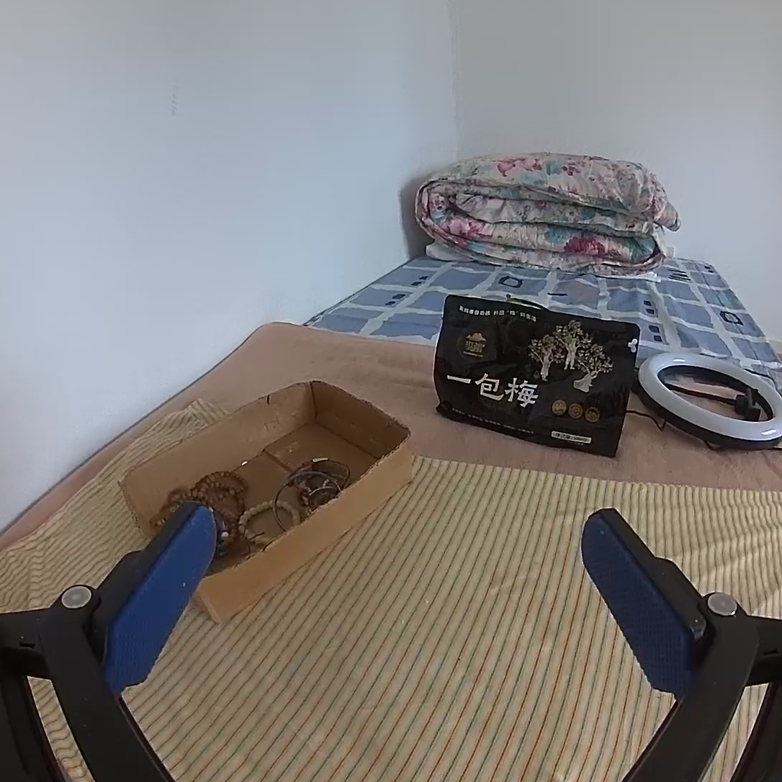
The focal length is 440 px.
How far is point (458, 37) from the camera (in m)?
1.31
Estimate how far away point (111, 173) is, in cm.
46.3
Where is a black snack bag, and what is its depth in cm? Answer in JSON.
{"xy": [525, 371], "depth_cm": 49.6}
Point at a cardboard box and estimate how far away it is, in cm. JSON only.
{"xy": [301, 423], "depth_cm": 53.2}
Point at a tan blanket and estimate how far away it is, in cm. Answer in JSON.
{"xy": [389, 374], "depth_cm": 65.7}
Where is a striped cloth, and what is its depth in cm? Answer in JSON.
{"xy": [445, 661], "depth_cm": 27.5}
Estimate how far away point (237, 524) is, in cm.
38.7
